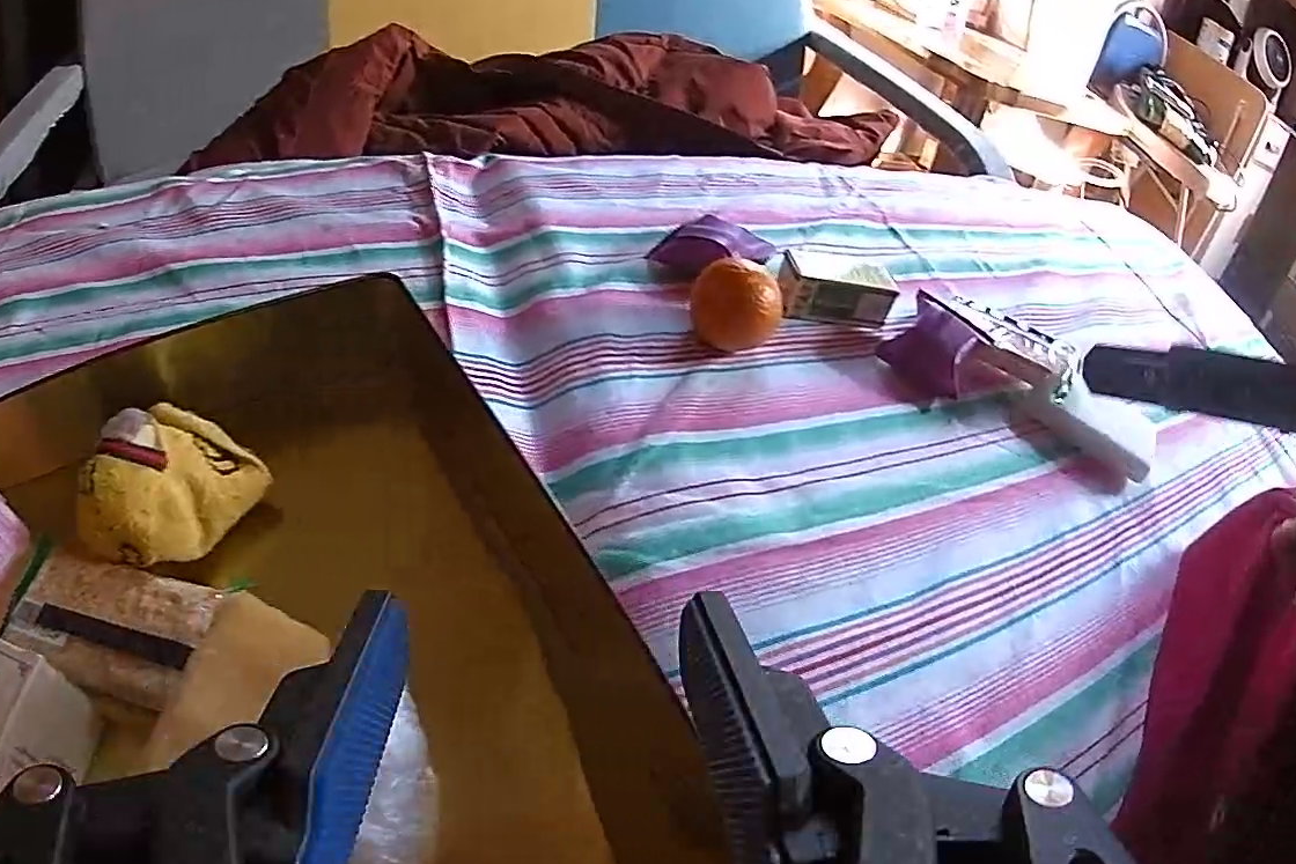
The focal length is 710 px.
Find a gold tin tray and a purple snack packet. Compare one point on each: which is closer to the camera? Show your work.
Gold tin tray: at (580, 834), depth ≈ 20.4 cm
Purple snack packet: at (708, 238), depth ≈ 39.8 cm
Depths: 20.4 < 39.8
Answer: gold tin tray
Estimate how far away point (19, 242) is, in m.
0.423
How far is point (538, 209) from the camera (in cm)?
45.4
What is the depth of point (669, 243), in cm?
41.4
